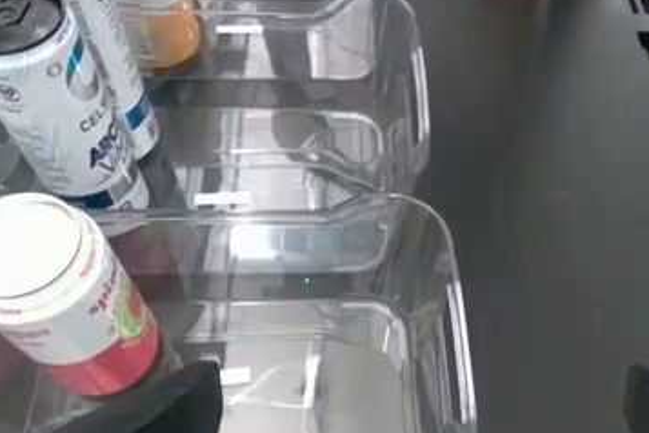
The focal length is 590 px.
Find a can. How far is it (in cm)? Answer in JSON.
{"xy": [42, 282], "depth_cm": 24.9}
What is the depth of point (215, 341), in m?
0.371
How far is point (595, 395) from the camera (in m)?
0.373
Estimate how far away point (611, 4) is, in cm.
55.6
